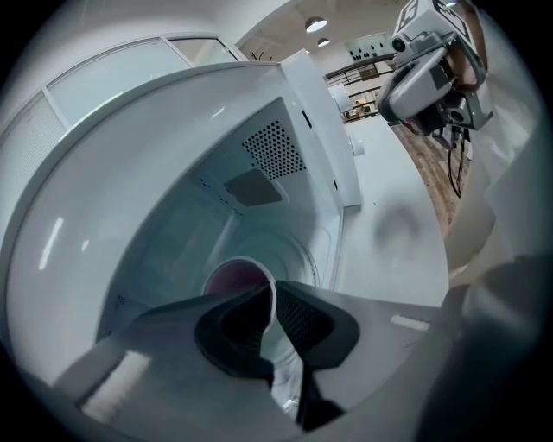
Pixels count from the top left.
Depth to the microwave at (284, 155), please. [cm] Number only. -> 15
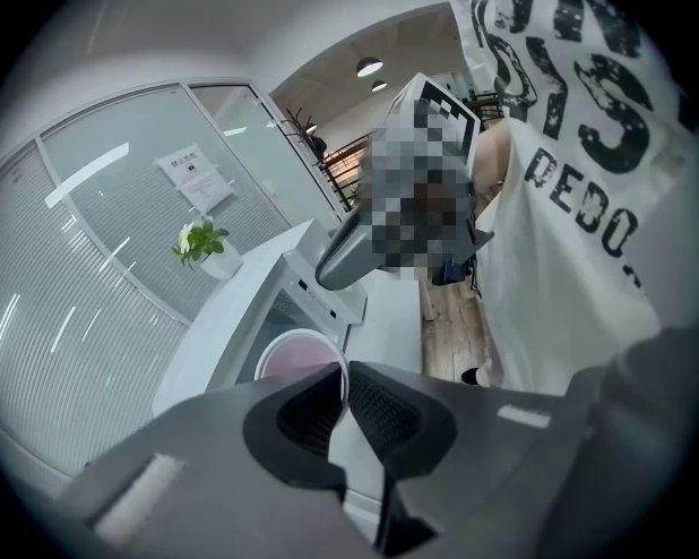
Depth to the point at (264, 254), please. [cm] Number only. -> 31
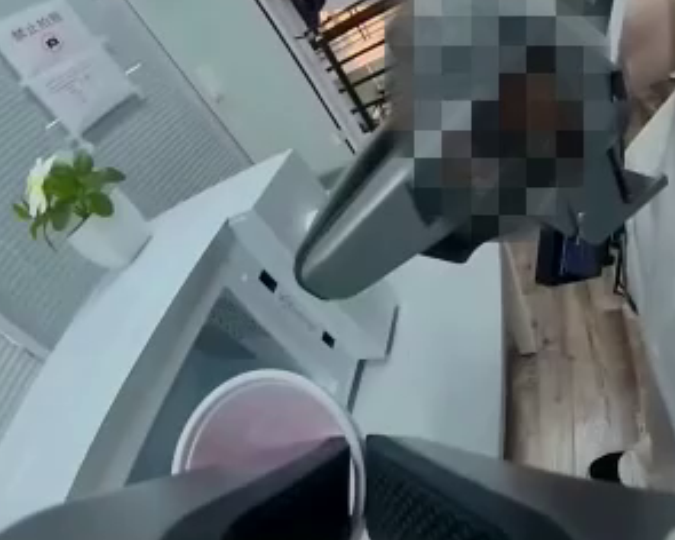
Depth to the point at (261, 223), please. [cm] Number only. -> 27
